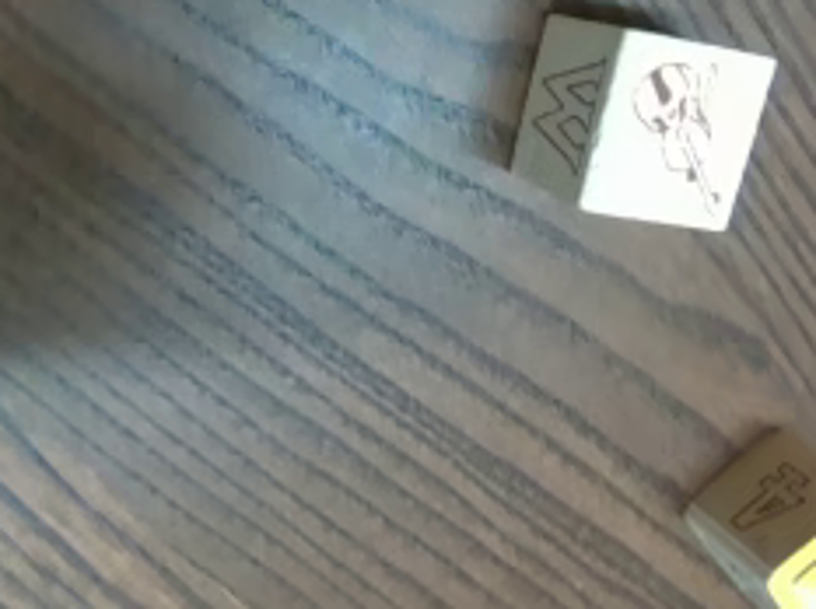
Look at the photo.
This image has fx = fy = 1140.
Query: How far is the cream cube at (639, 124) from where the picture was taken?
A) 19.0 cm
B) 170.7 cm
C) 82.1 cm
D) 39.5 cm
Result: A
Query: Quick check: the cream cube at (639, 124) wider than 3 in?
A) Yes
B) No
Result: B
